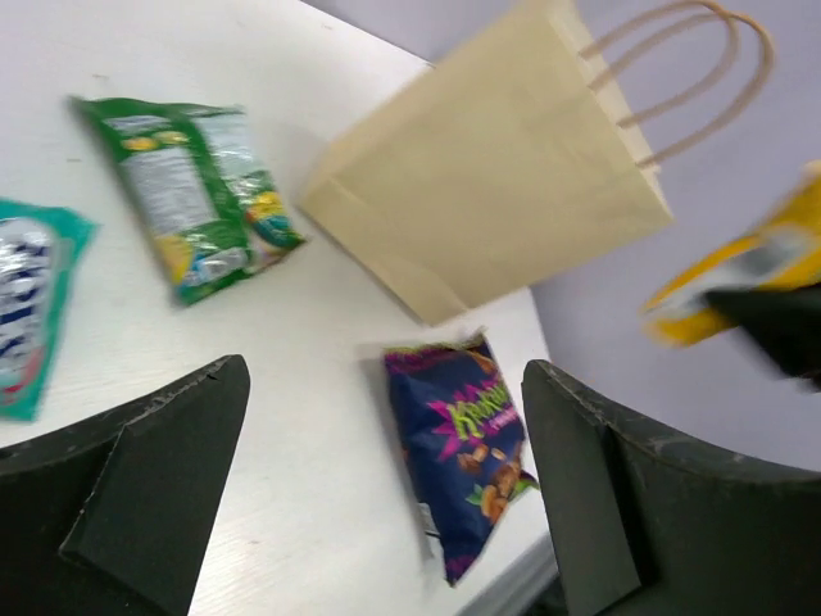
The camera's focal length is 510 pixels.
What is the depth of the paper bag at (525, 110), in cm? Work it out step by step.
Physical size ≈ 21.3 cm
Opposite edges: (473, 39), (623, 243)
Apparent size = √((623 − 473)² + (243 − 39)²) = 253 px
Distance = focal length × physical size / apparent size = 510 × 21.3 / 253 = 42.9 cm
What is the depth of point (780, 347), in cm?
28.6
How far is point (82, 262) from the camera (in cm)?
34.5
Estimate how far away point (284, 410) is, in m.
0.430
